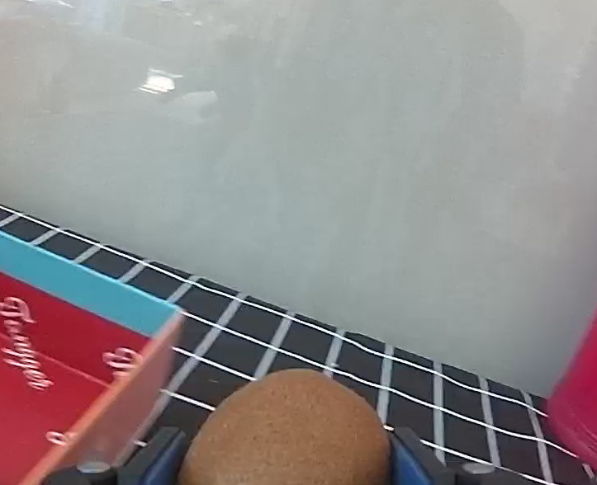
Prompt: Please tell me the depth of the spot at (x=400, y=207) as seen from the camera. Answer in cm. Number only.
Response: 46.9

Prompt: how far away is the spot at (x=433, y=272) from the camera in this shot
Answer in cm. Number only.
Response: 47.5

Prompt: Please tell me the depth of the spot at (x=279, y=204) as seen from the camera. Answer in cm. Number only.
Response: 48.3

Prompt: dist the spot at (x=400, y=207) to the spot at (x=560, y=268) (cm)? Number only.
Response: 13.8

